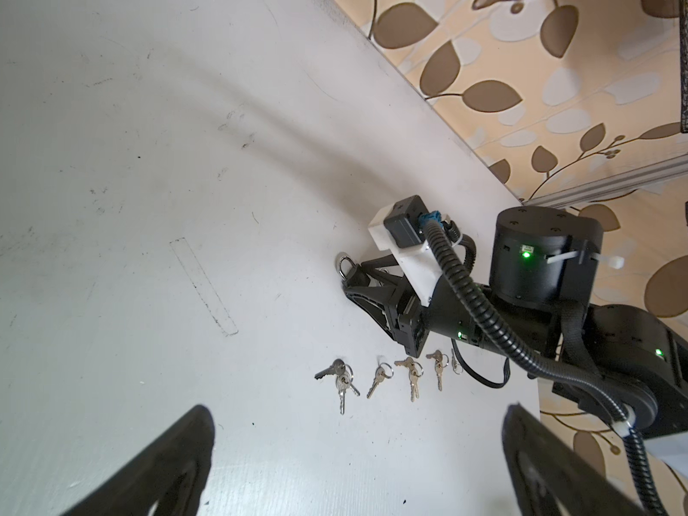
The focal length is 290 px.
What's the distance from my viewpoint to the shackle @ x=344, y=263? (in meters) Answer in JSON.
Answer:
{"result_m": 0.36}
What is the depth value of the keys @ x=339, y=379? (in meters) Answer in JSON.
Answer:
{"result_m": 0.33}
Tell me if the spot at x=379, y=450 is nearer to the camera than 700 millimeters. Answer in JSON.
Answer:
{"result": true}
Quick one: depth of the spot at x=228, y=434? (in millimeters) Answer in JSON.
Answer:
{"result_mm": 250}
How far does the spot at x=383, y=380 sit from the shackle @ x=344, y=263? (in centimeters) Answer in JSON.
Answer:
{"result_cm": 15}
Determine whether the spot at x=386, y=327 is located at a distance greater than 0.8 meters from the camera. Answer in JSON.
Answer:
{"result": false}
